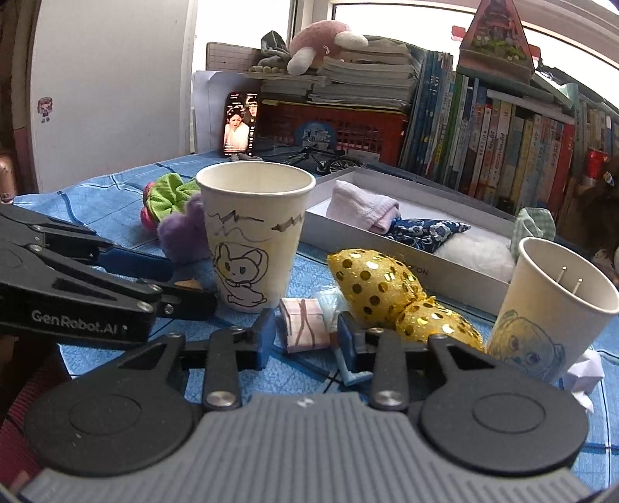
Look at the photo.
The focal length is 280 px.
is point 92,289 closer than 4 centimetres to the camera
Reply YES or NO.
NO
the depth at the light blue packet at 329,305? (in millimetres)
Roughly 197 millimetres from the viewpoint.
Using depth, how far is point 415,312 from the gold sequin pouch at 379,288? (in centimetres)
roughly 2.4 centimetres
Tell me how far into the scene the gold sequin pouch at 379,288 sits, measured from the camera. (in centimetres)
About 15.6 centimetres.
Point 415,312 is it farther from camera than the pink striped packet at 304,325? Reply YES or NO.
NO
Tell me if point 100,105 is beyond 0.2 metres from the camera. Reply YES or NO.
YES
